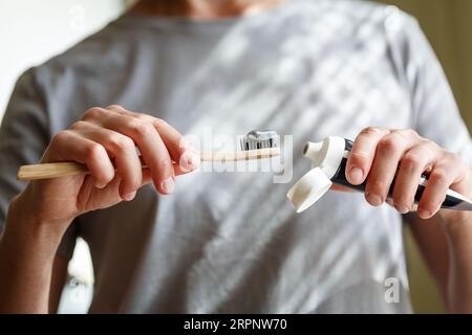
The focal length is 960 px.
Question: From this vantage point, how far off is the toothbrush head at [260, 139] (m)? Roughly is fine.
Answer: 0.69

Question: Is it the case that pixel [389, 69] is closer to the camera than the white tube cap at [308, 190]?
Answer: no

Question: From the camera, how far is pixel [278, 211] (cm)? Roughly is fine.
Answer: 93

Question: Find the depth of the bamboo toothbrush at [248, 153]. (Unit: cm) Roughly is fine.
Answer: 67

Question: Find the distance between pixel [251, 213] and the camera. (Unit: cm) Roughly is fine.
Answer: 93

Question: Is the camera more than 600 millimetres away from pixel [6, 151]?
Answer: yes

